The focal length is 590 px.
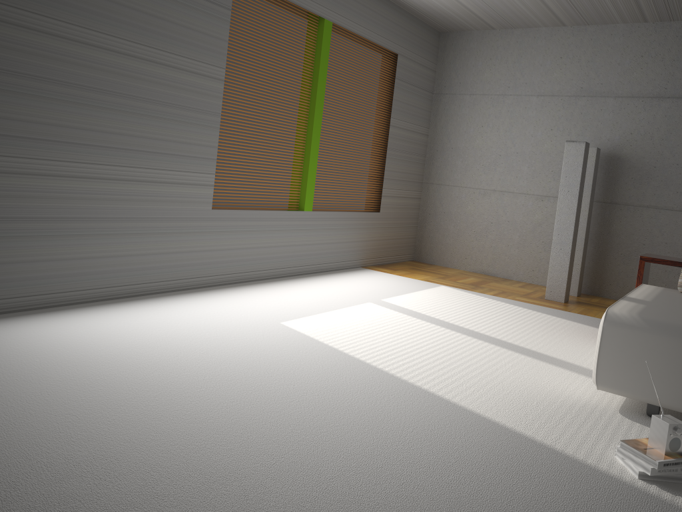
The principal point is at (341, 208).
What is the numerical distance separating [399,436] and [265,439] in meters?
0.57

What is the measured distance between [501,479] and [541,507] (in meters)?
0.19

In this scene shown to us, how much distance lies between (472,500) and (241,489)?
0.80 m

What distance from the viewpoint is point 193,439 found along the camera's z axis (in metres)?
2.27

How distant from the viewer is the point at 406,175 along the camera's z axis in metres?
7.70

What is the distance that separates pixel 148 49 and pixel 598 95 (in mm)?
5125

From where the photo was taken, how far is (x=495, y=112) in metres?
7.56

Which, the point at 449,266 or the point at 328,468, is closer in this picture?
the point at 328,468

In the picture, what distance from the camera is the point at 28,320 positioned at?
139 inches

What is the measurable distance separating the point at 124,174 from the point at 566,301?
4576 mm

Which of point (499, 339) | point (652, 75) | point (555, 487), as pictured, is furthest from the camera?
point (652, 75)

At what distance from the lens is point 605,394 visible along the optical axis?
335 centimetres

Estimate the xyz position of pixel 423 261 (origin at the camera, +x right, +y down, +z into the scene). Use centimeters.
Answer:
(114, 72, 809)

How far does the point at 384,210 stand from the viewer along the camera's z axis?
289 inches

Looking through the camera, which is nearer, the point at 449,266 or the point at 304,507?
the point at 304,507

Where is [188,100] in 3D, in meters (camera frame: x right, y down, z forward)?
(-1.19, -0.84, 4.57)

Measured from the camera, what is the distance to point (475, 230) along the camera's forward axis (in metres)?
7.68

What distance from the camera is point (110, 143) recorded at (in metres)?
4.06

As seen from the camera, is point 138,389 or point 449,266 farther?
point 449,266

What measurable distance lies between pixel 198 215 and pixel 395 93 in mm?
3352

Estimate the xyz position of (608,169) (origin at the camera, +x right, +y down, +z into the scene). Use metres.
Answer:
(3.09, -0.45, 6.80)

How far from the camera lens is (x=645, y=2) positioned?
5955 mm

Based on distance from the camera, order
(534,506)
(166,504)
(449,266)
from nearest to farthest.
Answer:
(166,504), (534,506), (449,266)
